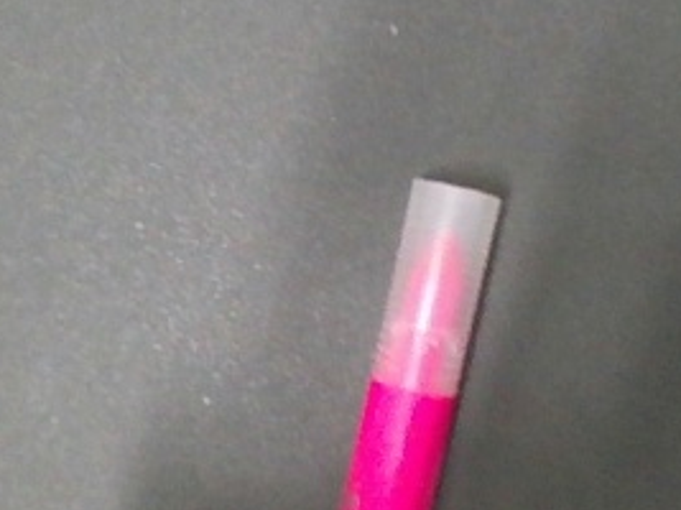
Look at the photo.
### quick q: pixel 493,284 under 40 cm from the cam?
Yes.

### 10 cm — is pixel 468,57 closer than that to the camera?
No.

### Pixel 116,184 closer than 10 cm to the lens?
No.

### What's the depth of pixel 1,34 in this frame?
18.1 cm.

